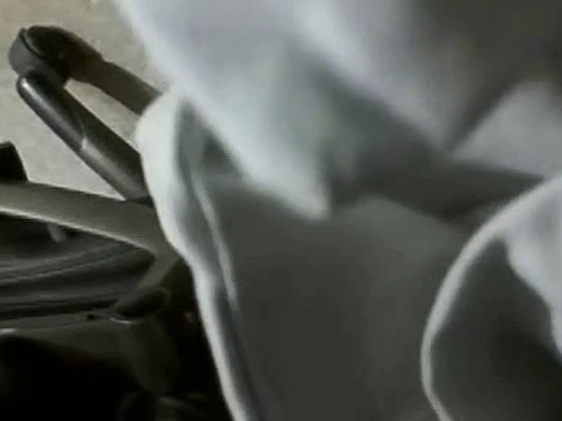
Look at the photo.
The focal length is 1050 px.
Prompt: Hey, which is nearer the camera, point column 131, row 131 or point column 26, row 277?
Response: point column 26, row 277

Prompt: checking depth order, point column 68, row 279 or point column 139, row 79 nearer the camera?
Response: point column 68, row 279

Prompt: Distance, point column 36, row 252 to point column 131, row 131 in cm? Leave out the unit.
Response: 50

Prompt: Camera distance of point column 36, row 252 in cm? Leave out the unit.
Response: 93

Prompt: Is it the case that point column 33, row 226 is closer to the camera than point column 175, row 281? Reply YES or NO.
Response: NO

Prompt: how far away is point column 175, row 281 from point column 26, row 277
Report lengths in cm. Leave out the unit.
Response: 18

